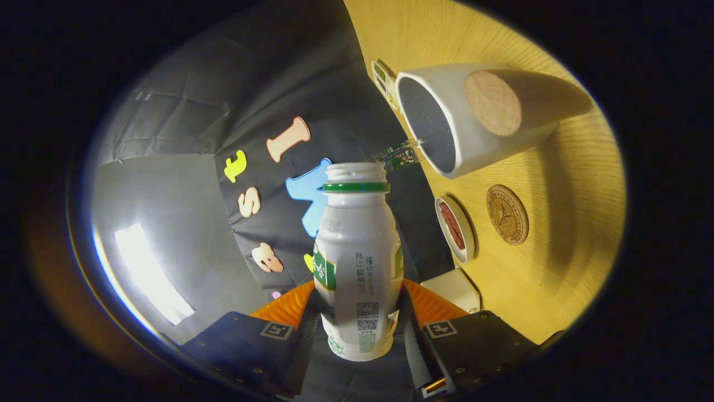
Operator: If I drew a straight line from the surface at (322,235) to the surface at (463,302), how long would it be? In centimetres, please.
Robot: 43.0
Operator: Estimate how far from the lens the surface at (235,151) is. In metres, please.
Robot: 0.936
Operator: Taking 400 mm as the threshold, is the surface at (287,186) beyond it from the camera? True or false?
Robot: True.
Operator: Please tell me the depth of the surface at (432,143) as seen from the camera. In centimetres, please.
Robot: 11.3
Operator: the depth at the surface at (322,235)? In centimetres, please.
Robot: 9.8
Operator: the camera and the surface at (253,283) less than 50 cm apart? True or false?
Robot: False.
